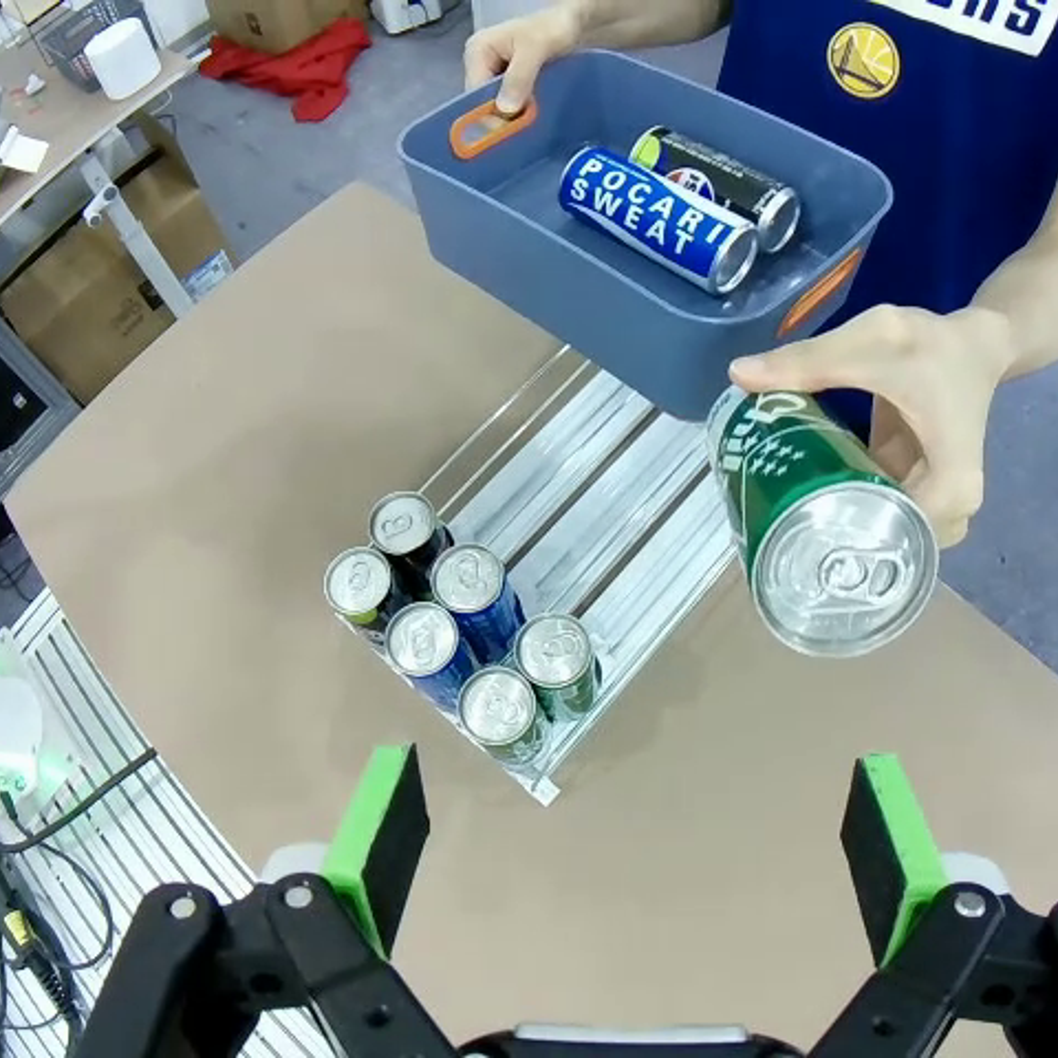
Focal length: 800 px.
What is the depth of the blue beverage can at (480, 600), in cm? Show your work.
Real size ≈ 4.4 cm
Endpoints: (454, 618), (507, 582)
Apparent size = sqrt((507 - 454)^2 + (618 - 582)^2) = 64 px
Depth = focal length * real size / apparent size = 800 * 4.4 / 64 = 55.0 cm
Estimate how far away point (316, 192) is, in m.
2.059
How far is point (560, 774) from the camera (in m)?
0.626
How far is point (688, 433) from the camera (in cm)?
73.7
